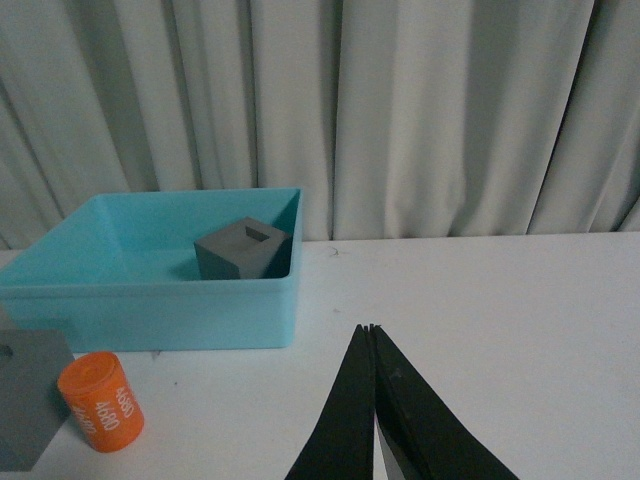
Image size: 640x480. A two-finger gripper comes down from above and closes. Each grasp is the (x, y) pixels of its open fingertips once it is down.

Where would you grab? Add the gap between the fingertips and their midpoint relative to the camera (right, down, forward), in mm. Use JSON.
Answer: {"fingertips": [[56, 418], [138, 373]], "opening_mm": 68, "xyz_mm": [-190, 130, 340]}

